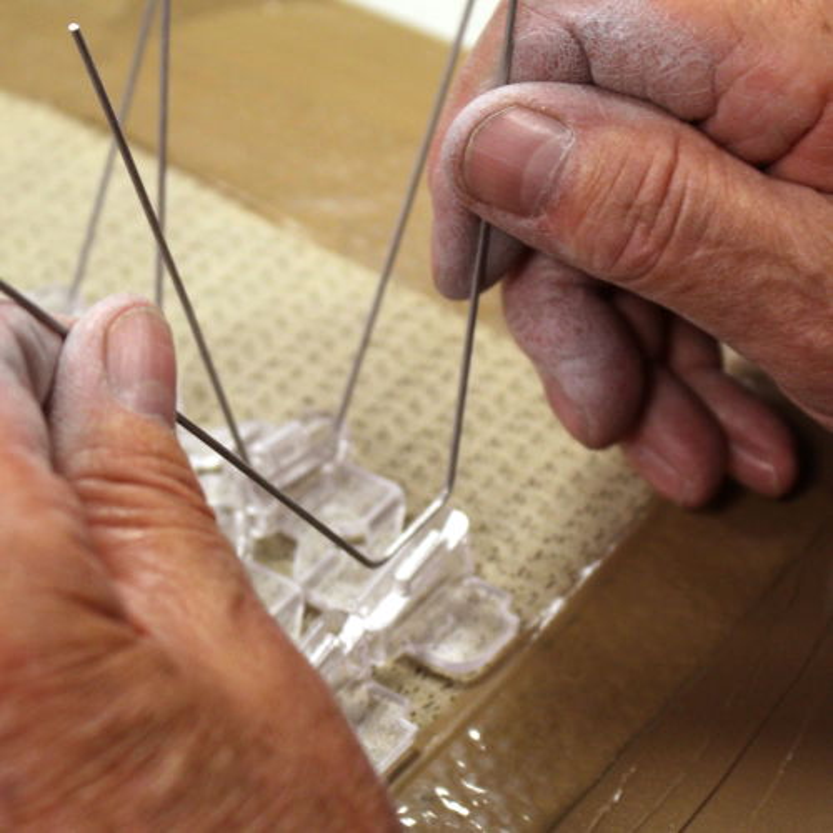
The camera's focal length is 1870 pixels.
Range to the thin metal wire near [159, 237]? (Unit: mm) 283
